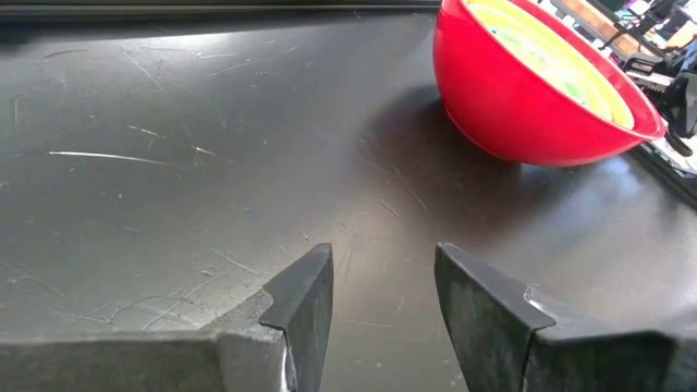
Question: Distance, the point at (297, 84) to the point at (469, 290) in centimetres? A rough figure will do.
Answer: 26 cm

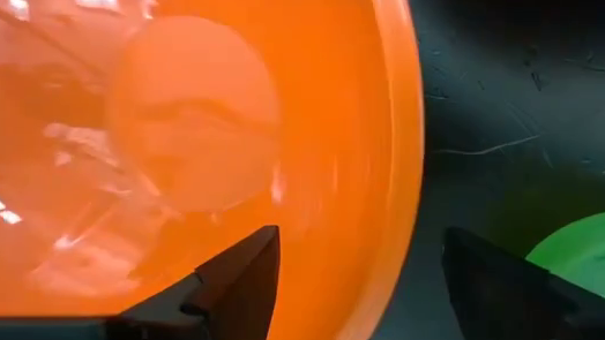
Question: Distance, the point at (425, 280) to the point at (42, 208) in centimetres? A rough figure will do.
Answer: 20 cm

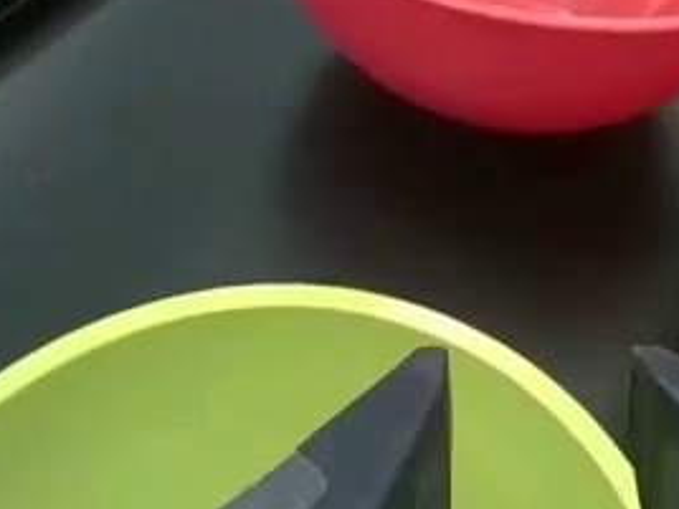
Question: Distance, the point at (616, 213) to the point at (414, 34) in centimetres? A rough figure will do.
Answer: 12 cm

